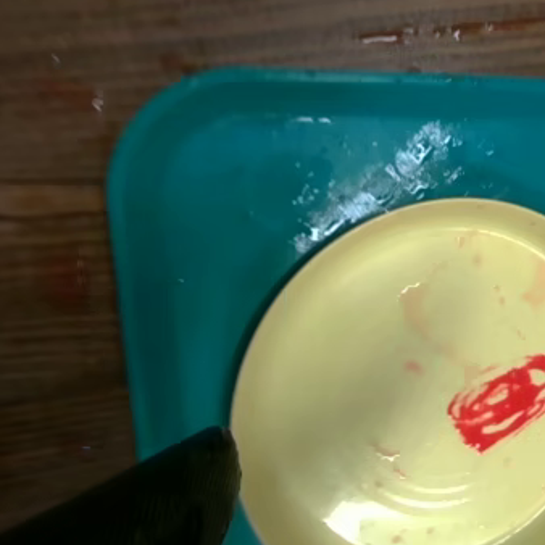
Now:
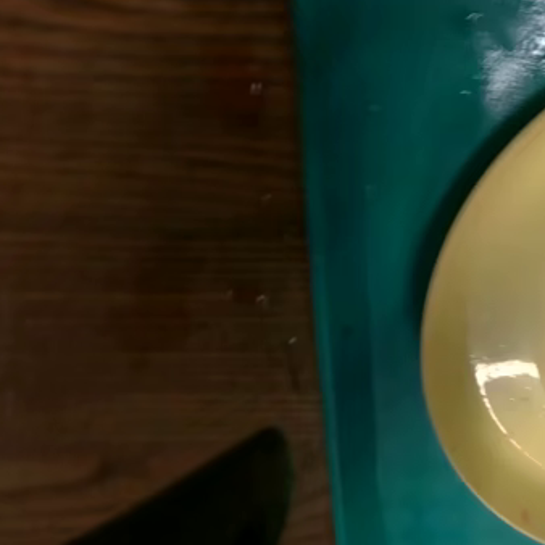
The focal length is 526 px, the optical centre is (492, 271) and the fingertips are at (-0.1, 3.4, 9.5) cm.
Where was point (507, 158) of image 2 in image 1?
[282, 299]
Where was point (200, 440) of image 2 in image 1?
out of view
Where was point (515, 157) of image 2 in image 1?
[289, 302]
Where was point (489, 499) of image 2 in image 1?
out of view
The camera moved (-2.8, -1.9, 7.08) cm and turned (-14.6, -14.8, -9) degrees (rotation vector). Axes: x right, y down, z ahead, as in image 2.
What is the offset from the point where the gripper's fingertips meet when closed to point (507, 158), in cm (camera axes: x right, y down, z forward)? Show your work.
Match in image 1: (282, 299)
Lens distortion: small
Without the rotation = (282, 299) rotated by (14.6, 14.8, 9) degrees = (433, 144)
Shift in x = 433 - 507 = -74 px
Pixels from centre = 433 - 492 = -59 px
Depth = (focal length * move right - pixels from centre * move ahead) / shift = (526 * (-2.8) - (-59) * 7.08) / (-74) = (-1472.8 - (-417.72)) / (-74) = -1055.08 / (-74) = 14.3 cm
Right of the camera = (x - centre x) * depth / focal length = (507 - 492) * 14.3 / 526 = 0.4 cm
Down from the camera = (y - centre y) * depth / focal length = (158 - 271) * 14.3 / 526 = -3.1 cm
From the fingertips = (right, down, depth) - fingertips = (0.4, -3.1, 14.3) - (-0.1, 3.4, 9.5) = (0.5, -6.5, 4.8) cm
Would the fingertips close on that exact spot? no
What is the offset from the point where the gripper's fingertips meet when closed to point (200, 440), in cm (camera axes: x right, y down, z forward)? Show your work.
Match in image 1: out of view, so can't triangulate
Depth ≈ 18.3 cm
Right of the camera ≈ -10.3 cm
Down from the camera ≈ 6.0 cm
From the fingertips = (right, down, depth) - fingertips = (-10.3, 6.0, 18.3) - (-0.1, 3.4, 9.5) = (-10.2, 2.6, 8.8) cm
Would the fingertips close on that exact spot? no
